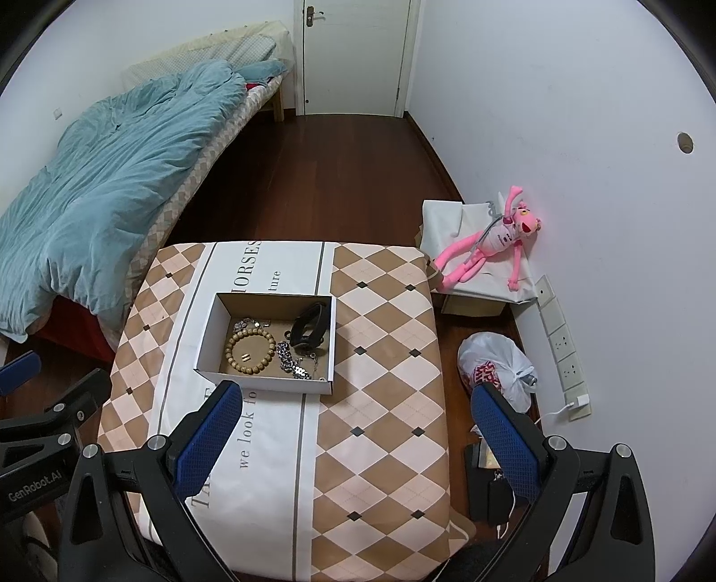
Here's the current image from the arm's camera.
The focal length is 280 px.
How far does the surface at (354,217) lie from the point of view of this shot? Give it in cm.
about 125.2 centimeters
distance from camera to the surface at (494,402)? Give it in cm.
about 8.9 centimeters
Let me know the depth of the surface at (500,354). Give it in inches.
about 29.3 inches
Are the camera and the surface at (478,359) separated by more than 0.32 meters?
yes
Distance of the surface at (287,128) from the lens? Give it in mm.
about 1818 millimeters
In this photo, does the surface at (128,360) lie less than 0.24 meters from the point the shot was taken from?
no
